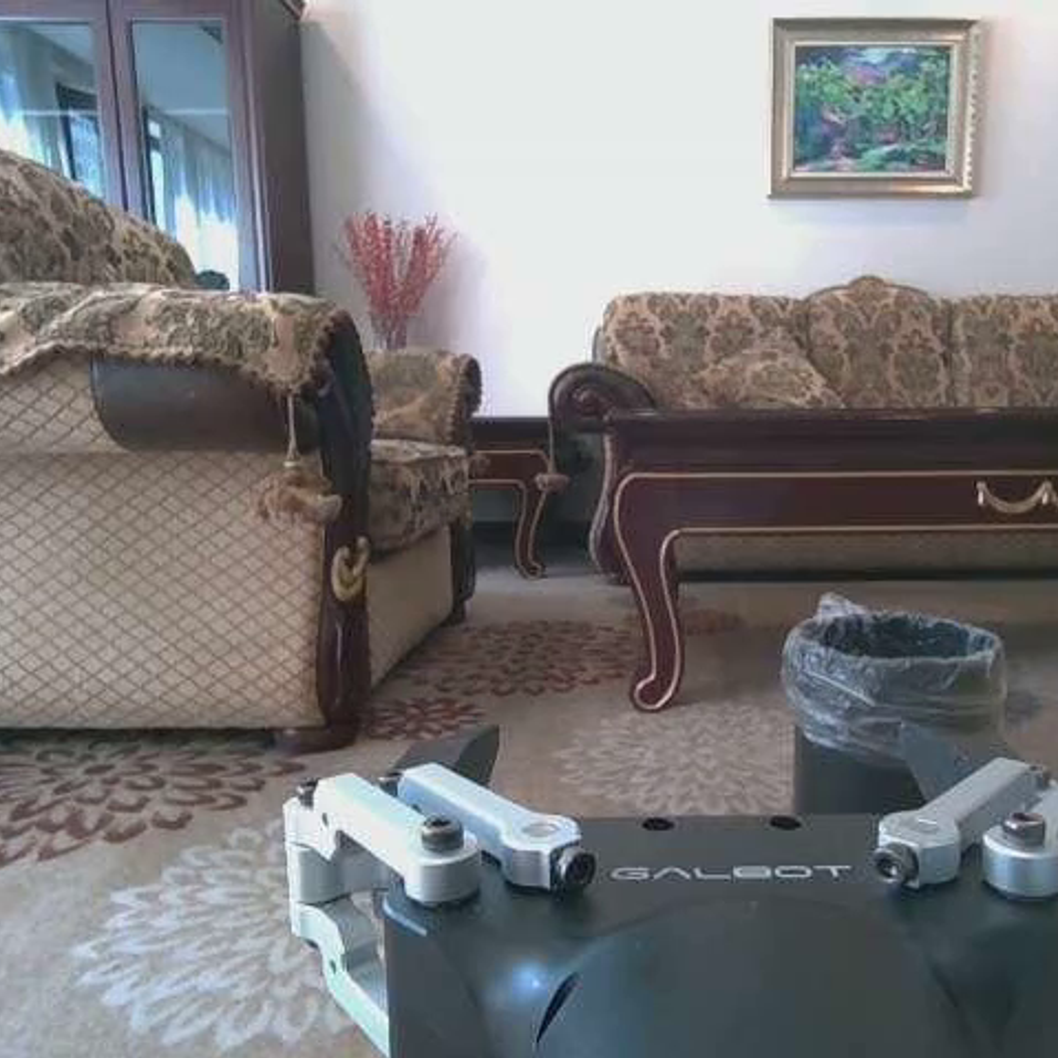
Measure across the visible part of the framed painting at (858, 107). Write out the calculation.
Actual size ~ 77.8 cm
Opposite edges: (774, 107), (977, 107)
Size in the image = 977 - 774 = 203 px
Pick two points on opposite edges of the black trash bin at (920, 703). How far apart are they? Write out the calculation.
Actual size ~ 21.0 cm
Opposite edges: (791, 703), (1001, 703)
Size in the image = 1001 - 791 = 210 px
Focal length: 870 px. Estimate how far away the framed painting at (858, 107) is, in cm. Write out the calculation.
Distance = focal length * actual size / size in the image = 870 * 77.8 / 203 = 333.4 cm
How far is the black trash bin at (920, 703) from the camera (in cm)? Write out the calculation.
Distance = focal length * actual size / size in the image = 870 * 21.0 / 210 = 87.0 cm
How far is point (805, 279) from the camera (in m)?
3.42
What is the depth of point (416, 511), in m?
1.54
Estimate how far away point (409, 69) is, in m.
3.29
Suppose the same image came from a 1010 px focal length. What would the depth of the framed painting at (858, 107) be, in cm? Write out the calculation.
Distance = focal length * actual size / size in the image = 1010 * 77.8 / 203 = 387.1 cm
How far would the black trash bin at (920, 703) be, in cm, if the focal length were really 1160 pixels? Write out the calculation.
Distance = focal length * actual size / size in the image = 1160 * 21.0 / 210 = 116.0 cm
